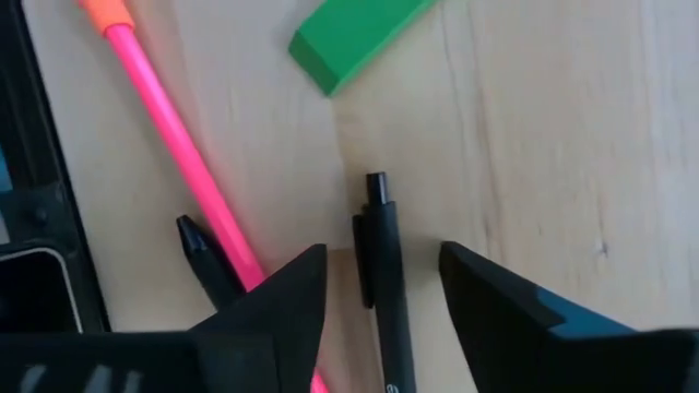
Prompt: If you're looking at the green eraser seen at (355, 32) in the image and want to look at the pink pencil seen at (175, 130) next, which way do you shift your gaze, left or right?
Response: left

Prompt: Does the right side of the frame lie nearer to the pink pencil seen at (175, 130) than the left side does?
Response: no

